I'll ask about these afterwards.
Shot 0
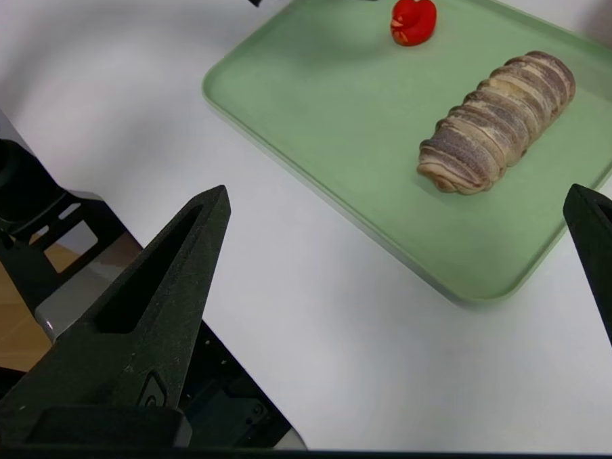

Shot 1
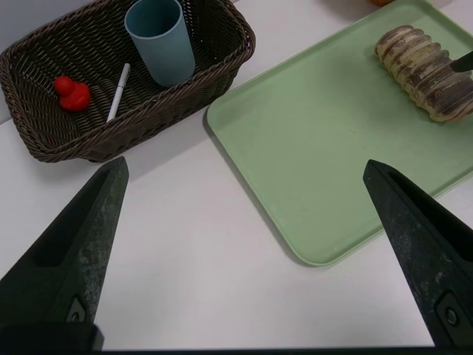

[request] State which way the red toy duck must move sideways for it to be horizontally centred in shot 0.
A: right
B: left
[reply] B
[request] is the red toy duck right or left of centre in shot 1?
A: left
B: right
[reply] A
